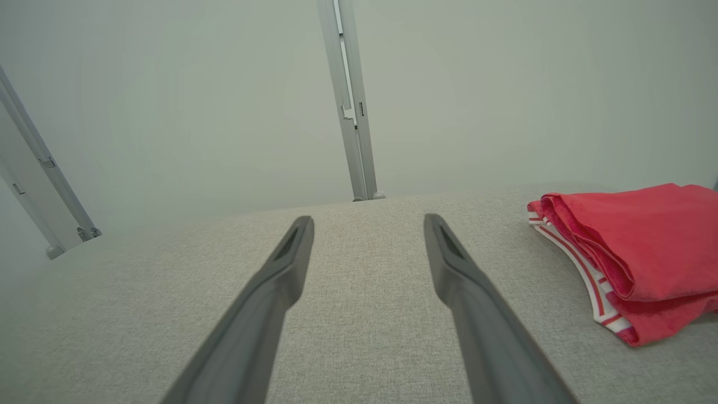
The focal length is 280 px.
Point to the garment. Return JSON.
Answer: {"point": [645, 253]}
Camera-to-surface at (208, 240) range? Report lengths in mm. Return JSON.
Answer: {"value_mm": 431}
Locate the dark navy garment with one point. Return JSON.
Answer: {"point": null}
